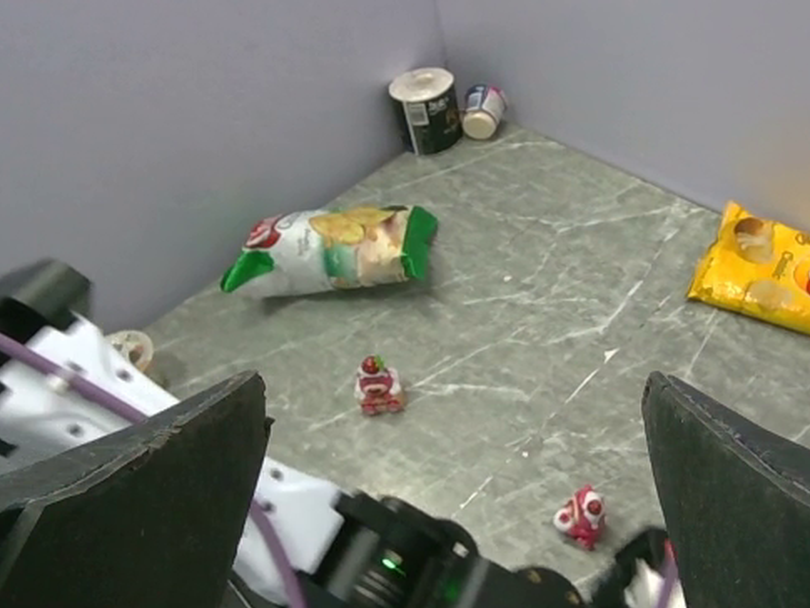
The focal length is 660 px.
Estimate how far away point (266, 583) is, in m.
0.332
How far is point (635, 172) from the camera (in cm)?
97.6
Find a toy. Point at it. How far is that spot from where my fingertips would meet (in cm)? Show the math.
Where the fingertips would meet: at (453, 388), depth ≈ 14.9 cm
Toy: at (381, 393), depth ≈ 72.4 cm
Forward = object depth − fingertip depth = 72.4 − 14.9 = 57.5 cm
Right of the fingertips ≈ -9.9 cm
Down from the fingertips ≈ 7.6 cm
Straight-line distance = √(forward² + right² + down²) = √(57.5² + (-9.9)² + 7.6²) = 58.8 cm
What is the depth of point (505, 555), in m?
0.625
